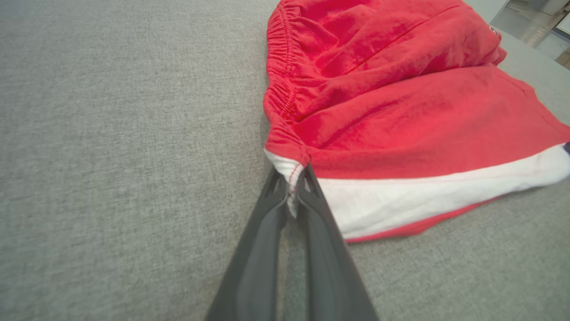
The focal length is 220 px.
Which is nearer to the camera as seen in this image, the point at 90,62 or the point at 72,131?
the point at 72,131

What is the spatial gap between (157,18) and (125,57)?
0.224ft

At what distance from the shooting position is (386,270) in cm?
9.6

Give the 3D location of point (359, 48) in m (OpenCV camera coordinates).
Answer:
(0.052, -0.072, 0.148)

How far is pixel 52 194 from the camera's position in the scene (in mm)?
87

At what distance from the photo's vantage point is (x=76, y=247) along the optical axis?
0.078 m

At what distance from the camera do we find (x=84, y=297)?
0.234ft

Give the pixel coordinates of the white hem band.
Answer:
(401, 196)

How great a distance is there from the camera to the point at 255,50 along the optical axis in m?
0.173

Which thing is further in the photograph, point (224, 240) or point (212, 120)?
point (212, 120)

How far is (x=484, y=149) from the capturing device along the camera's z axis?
0.141 meters

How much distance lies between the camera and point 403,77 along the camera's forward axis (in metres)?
0.135

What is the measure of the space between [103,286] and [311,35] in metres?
0.189

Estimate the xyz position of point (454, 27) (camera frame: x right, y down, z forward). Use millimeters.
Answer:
(113, -84, 139)

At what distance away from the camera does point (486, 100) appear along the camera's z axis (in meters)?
0.162

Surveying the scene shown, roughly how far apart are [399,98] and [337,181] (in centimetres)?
6.6

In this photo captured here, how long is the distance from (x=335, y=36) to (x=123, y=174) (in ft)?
0.567

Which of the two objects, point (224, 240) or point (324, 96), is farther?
point (324, 96)
